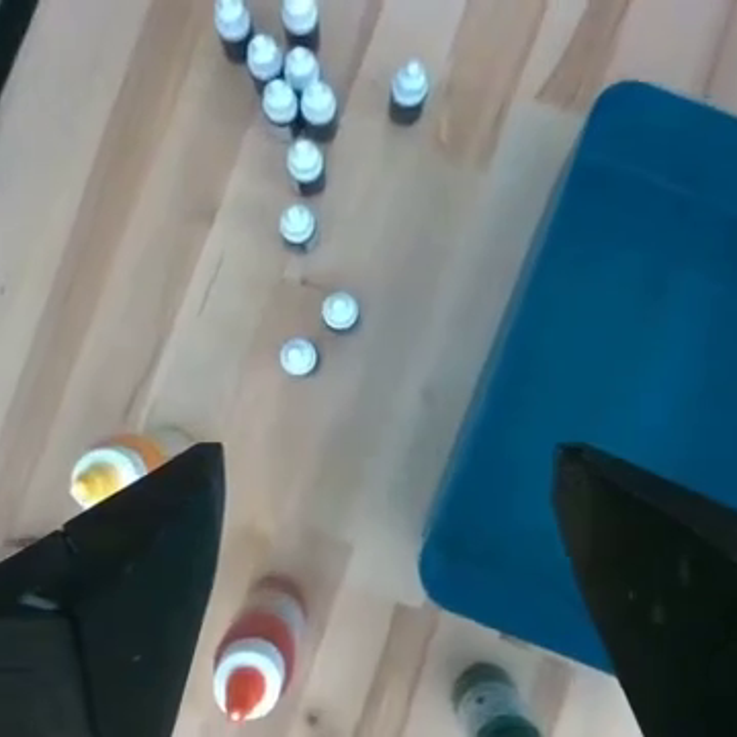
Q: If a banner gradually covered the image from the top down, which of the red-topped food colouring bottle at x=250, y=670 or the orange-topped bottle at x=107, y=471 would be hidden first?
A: the orange-topped bottle
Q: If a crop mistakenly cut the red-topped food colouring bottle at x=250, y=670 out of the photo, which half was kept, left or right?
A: right
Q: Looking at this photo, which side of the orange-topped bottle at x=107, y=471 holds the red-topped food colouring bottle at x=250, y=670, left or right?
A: right
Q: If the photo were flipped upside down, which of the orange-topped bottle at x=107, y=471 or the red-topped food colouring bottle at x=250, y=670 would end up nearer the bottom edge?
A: the orange-topped bottle
